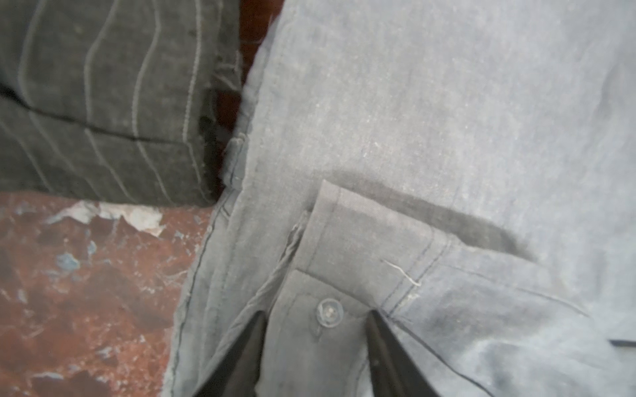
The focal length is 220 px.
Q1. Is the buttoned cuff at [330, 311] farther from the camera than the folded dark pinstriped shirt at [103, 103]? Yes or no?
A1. Yes

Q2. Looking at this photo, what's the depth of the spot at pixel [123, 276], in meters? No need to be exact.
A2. Around 0.11 meters

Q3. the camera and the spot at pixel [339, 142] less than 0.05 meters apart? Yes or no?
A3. No

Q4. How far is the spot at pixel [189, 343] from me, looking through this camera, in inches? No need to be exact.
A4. Around 4 inches

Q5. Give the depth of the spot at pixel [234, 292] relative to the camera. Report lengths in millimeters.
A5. Around 92 millimeters

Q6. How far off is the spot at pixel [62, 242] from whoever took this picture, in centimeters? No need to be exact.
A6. Around 11 centimeters

